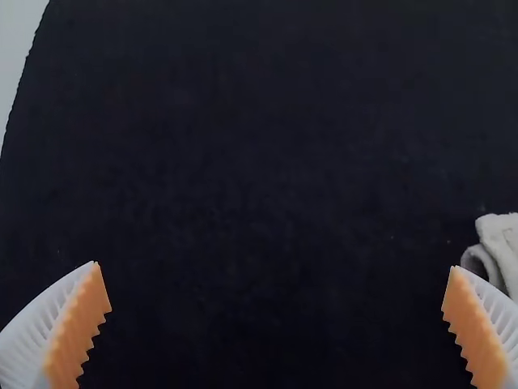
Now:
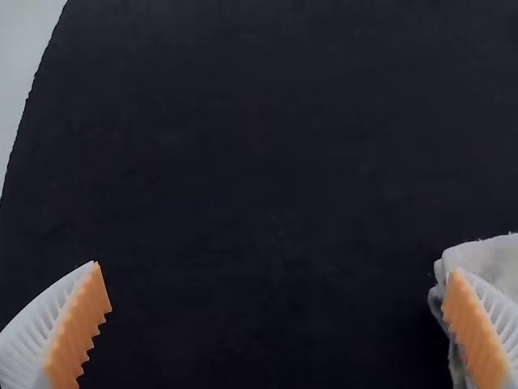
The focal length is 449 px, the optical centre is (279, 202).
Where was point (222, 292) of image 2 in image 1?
[231, 258]
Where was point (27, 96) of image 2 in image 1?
[28, 54]
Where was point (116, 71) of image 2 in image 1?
[121, 27]
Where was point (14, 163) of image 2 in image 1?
[12, 123]
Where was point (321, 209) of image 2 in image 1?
[334, 173]
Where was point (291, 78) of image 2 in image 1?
[303, 37]
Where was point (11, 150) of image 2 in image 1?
[11, 109]
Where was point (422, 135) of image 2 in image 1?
[435, 102]
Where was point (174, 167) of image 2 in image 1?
[181, 126]
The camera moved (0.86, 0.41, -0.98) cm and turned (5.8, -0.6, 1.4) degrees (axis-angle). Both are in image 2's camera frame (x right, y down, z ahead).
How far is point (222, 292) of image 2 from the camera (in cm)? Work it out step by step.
In image 1: (231, 258)
Lens distortion: small
Without the rotation = (231, 258) rotated by (-5.8, 0.6, -1.4) degrees = (237, 306)
Shift in x = 237 - 222 = 15 px
Pixels from centre = 237 - 279 = -42 px
Depth = (focal length * move right - pixels from centre * move ahead) / shift = (449 * 0.86 - (-42) * (-0.98)) / 15 = (386.14 - 41.16) / 15 = 344.98 / 15 = 23.0 cm
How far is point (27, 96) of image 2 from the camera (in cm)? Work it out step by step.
In image 1: (28, 54)
Lens distortion: too large to triangulate
Depth ~ 30.6 cm
